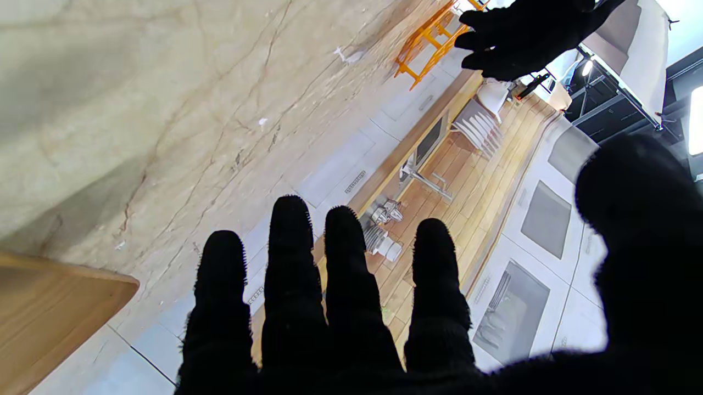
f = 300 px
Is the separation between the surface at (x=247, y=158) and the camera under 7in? nope
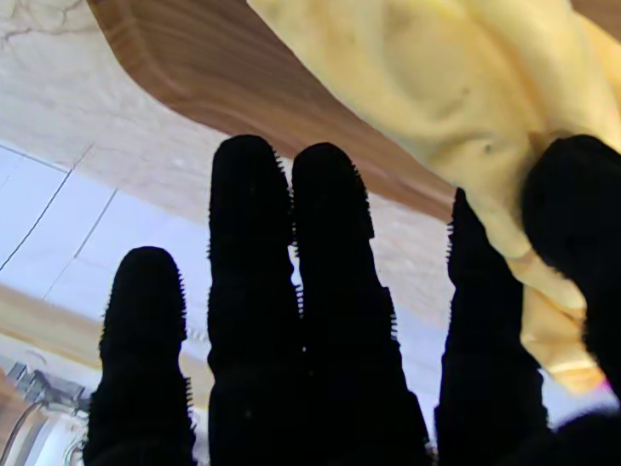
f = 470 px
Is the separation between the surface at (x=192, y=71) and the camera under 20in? yep
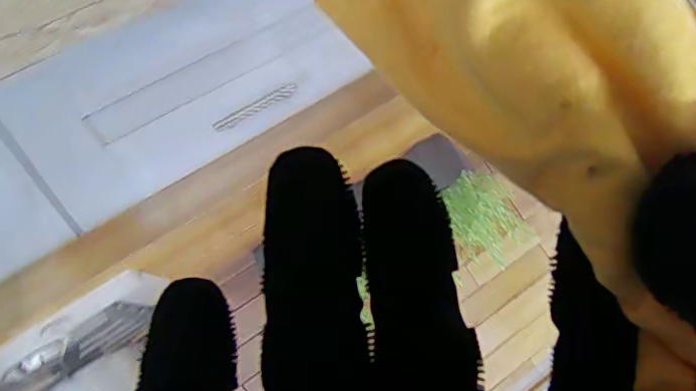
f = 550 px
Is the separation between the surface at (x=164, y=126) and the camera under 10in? nope
